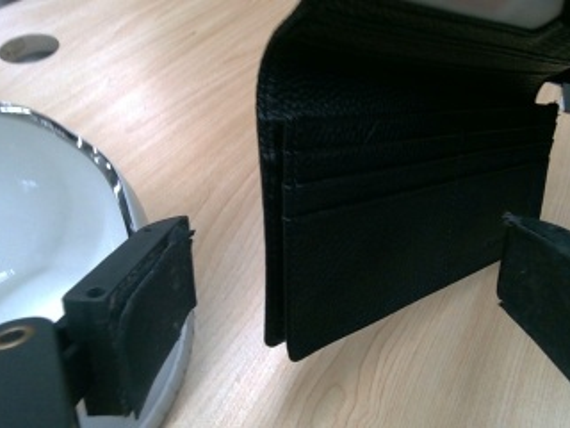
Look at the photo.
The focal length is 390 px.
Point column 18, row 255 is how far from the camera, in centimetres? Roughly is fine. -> ~20 cm
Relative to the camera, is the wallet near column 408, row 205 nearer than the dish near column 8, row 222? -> Yes
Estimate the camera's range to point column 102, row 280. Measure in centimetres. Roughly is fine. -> ~7 cm
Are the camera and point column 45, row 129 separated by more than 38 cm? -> No
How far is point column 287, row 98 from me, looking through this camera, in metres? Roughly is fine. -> ~0.11 m
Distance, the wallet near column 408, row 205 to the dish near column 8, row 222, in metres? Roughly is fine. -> ~0.19 m
